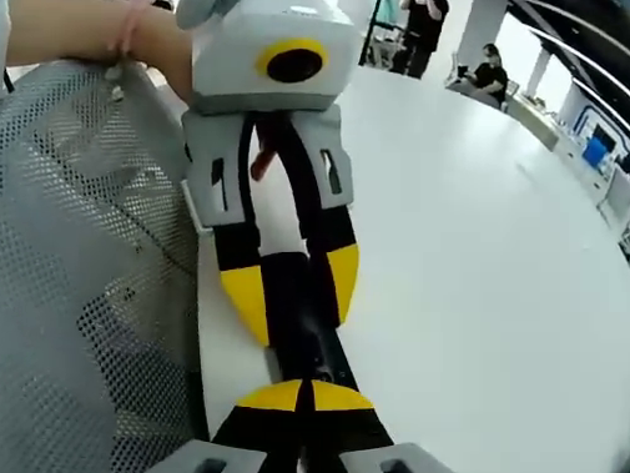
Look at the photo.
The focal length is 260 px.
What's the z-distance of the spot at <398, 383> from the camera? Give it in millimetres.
Roughly 140 millimetres.
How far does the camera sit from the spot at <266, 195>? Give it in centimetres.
The spot at <266, 195> sits about 22.7 centimetres away.
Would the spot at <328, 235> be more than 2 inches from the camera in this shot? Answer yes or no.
yes
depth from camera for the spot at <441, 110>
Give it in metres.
I'd say 0.511 metres.
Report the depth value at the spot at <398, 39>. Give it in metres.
Maybe 1.715 metres.
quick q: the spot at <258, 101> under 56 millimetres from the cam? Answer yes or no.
no
